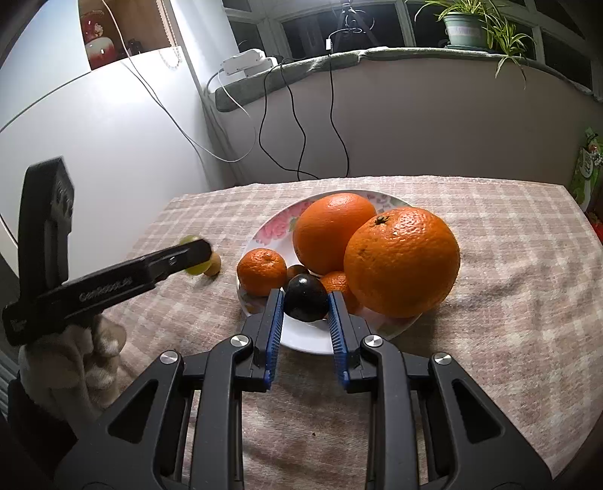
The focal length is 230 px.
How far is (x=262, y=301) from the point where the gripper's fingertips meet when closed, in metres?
0.06

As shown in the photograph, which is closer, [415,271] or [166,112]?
[415,271]

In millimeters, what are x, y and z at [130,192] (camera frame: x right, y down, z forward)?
(-377, -100, 398)

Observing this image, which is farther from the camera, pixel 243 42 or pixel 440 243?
pixel 243 42

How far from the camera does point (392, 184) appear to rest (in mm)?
300

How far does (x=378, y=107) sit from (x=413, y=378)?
22.13 inches

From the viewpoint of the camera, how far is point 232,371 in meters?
0.06

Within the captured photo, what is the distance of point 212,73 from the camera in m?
0.57

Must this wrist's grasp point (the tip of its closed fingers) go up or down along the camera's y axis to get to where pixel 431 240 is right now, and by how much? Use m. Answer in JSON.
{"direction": "up", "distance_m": 0.035}

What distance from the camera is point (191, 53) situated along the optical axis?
0.47 m

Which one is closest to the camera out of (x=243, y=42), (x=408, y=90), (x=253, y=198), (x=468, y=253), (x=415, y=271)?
(x=415, y=271)

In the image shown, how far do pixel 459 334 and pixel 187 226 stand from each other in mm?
400

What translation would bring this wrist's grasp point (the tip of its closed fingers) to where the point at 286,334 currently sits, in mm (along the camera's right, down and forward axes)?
(-13, 30, 22)

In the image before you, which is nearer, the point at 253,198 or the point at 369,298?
the point at 369,298

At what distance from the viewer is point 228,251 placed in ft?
0.93

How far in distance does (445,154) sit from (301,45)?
1071mm

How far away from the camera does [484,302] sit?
14.4cm

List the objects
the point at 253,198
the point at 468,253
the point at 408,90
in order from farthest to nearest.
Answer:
the point at 408,90, the point at 253,198, the point at 468,253

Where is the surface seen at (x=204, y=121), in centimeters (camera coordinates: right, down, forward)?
(-29.8, -34.9, 59.0)

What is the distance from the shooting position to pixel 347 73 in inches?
16.95

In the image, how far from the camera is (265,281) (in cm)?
17.1

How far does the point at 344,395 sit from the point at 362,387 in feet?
0.28

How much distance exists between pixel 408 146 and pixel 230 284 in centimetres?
52.5

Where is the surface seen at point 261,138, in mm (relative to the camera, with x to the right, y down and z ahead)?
(-115, -275, 598)

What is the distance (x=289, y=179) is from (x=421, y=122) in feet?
1.32

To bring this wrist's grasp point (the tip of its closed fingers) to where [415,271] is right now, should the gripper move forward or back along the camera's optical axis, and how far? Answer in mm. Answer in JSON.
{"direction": "back", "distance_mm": 25}

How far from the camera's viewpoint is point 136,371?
169 mm
